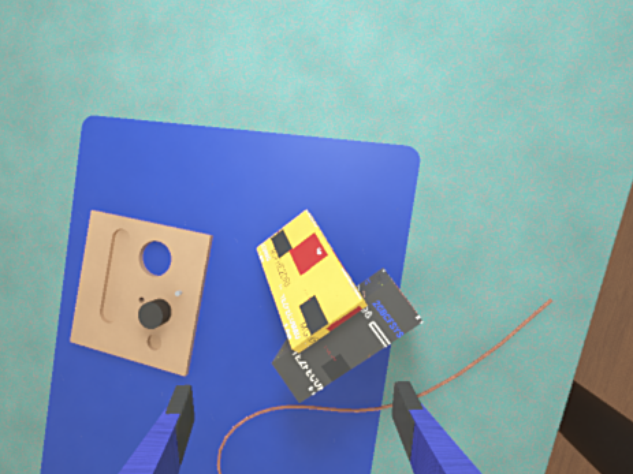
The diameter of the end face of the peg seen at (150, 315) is 3.1cm.
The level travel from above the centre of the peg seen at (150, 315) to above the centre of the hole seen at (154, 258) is 6.4cm.
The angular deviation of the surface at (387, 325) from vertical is 90 deg.
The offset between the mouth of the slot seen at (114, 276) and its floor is 0.6cm.
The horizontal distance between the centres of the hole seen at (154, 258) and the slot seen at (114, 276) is 5.9cm.
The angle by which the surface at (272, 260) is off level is 45 deg.
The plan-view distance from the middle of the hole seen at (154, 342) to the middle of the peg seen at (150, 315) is 3.9cm.
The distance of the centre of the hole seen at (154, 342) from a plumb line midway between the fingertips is 22.0cm.
